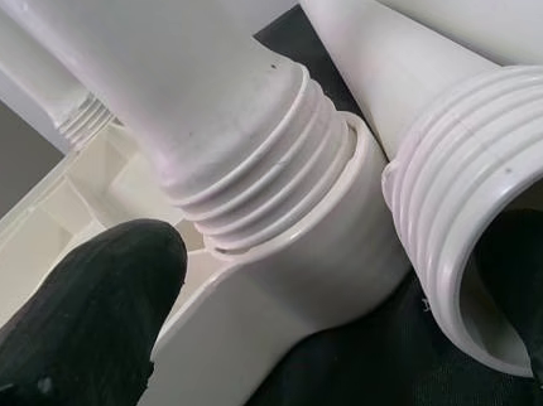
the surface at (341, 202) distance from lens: 123 millimeters.
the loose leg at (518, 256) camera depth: 79 millimeters.
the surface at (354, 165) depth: 125 millimeters.
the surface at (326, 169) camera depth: 126 millimeters.
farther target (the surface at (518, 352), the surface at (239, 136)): The surface at (239, 136).
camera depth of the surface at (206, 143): 120 millimeters.
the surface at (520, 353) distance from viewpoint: 85 millimeters.
